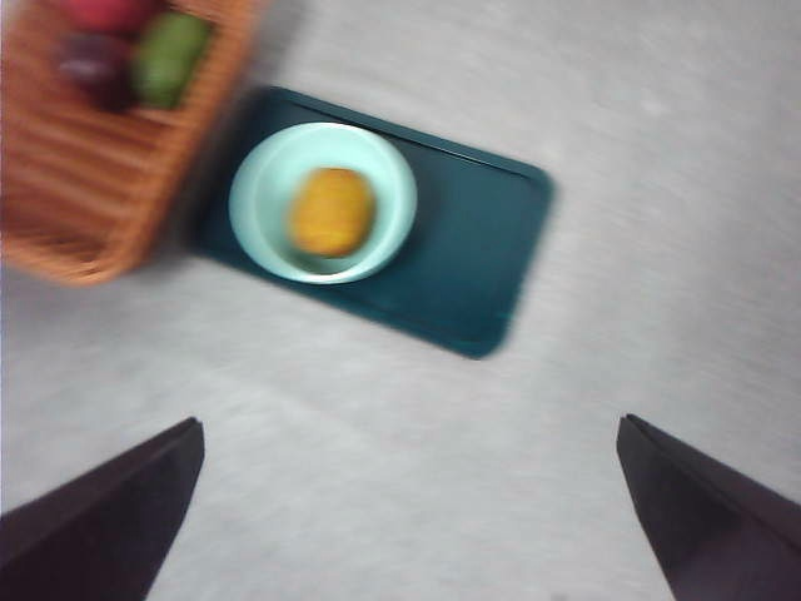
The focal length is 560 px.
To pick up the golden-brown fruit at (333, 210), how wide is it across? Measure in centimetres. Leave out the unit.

6.0

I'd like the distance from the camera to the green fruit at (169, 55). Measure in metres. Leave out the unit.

0.431

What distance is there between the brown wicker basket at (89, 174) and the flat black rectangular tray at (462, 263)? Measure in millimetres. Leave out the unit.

316

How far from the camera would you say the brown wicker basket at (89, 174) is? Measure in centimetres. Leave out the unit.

46.8

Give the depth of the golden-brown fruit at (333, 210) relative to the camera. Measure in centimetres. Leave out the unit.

39.8

